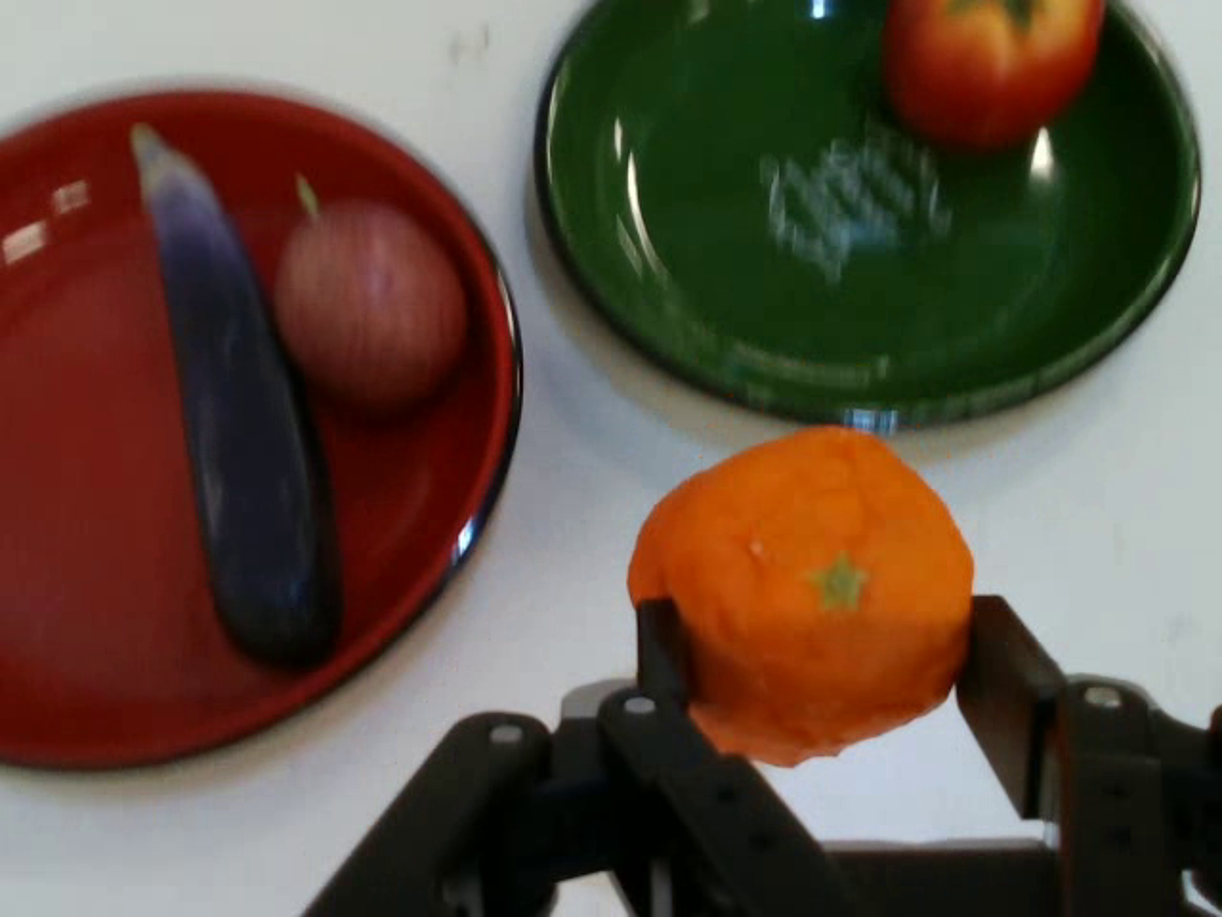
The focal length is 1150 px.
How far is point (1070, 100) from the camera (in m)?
0.396
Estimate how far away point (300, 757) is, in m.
0.359
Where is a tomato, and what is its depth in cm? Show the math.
Location: (978, 71)
Opposite edges: (884, 74), (1089, 74)
Size in pixels = 1089 - 884 = 205 px
Physical size ≈ 6.7 cm
Depth = focal length × physical size / size in pixels = 1150 × 6.7 / 205 = 37.6 cm
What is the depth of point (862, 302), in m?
0.405
